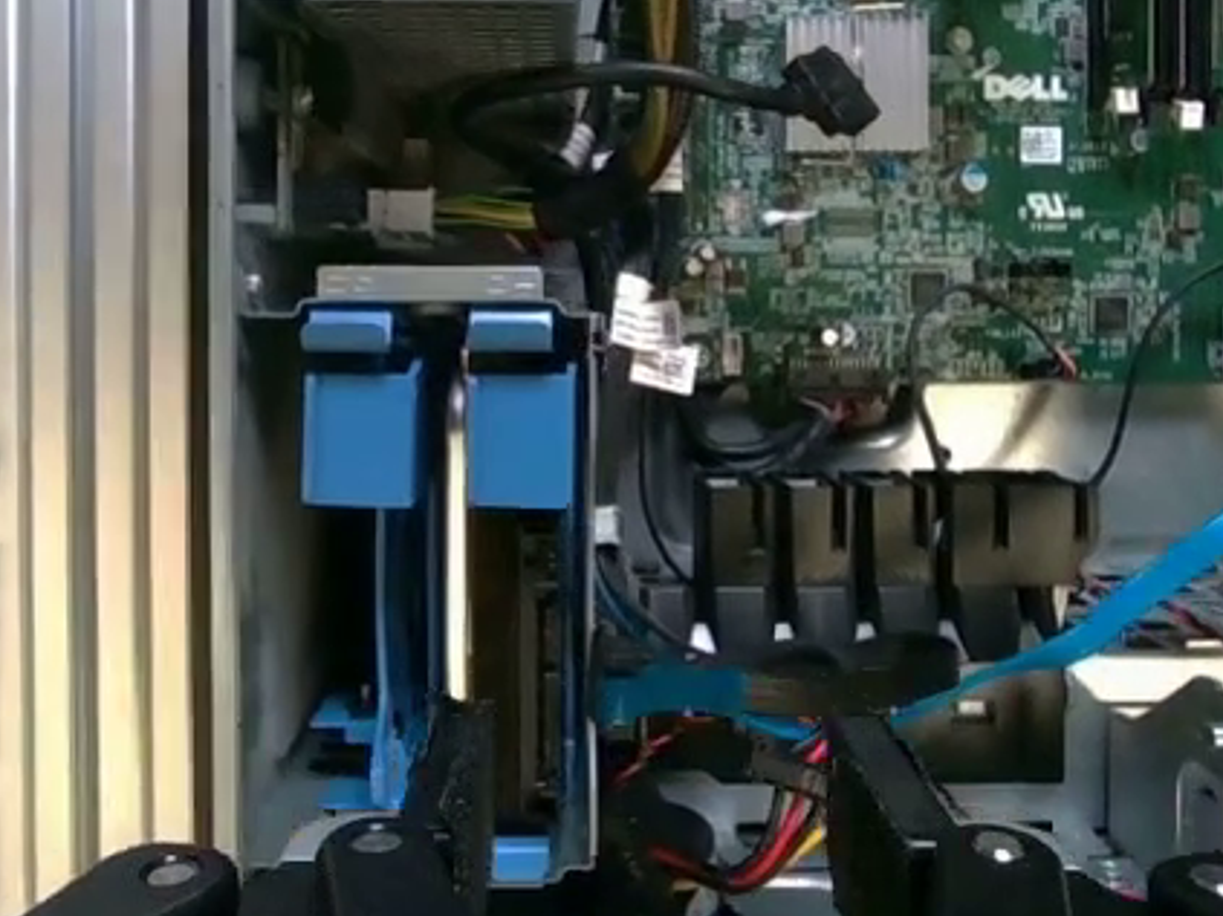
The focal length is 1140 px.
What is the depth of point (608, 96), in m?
0.36
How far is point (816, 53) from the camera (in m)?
0.30
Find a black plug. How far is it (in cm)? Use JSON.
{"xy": [834, 99], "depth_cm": 28.9}
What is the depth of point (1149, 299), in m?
0.36
